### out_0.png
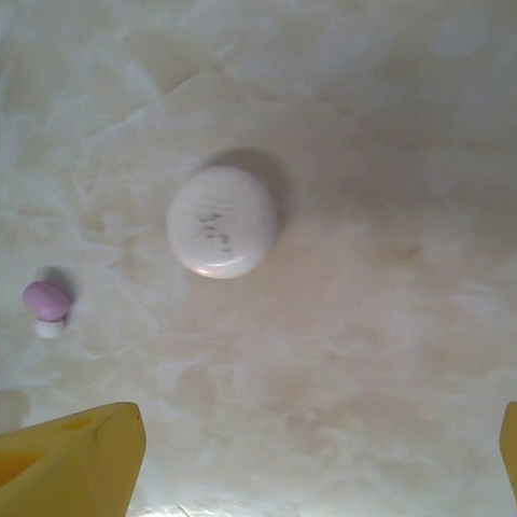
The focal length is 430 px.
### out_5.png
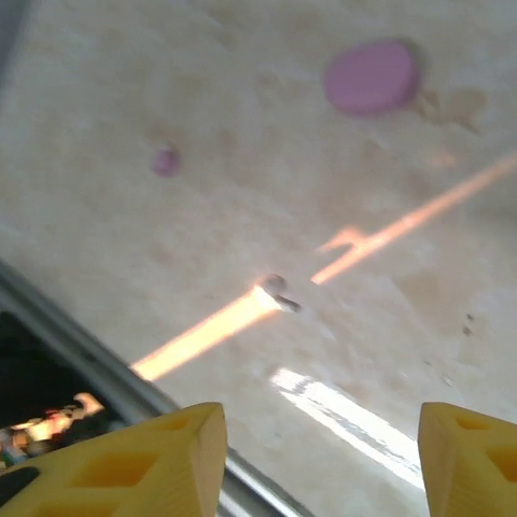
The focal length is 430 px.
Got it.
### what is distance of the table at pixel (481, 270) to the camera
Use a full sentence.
Seen from the camera, the table at pixel (481, 270) lies at a depth of 24.8 centimeters.

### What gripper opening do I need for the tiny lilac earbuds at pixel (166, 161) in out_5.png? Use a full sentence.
A grasp on the tiny lilac earbuds at pixel (166, 161) in out_5.png requires a jaw opening of about 2.2 centimeters.

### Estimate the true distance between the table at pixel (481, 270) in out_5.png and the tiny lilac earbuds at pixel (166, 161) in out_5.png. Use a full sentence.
The segment joining the table at pixel (481, 270) in out_5.png and the tiny lilac earbuds at pixel (166, 161) in out_5.png has a length of 26.4 centimeters.

